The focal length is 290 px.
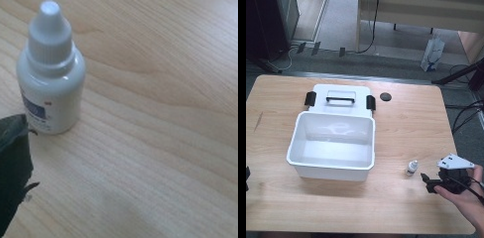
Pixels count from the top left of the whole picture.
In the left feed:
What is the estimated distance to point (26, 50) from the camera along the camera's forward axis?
0.119 m

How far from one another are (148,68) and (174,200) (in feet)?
0.290

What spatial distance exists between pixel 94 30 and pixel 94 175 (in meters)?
0.102

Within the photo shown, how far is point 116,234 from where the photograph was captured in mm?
151

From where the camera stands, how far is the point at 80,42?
0.646 feet

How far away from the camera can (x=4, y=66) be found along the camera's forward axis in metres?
0.179

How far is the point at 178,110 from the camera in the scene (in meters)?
0.189

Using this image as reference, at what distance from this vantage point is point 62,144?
166mm

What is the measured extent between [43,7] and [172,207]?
121mm

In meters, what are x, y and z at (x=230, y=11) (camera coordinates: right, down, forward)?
(0.091, -0.088, 0.237)

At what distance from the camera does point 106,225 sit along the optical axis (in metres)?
0.153

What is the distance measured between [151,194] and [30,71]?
0.304 feet

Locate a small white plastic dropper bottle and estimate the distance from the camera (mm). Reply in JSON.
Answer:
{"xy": [50, 70], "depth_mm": 118}

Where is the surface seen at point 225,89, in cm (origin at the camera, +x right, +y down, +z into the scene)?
(7.4, -2.1, 20.3)

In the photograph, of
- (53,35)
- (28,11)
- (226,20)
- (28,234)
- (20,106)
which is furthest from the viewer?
(226,20)

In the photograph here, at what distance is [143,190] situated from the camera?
0.164m

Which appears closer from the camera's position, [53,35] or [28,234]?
[53,35]

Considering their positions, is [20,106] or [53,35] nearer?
[53,35]
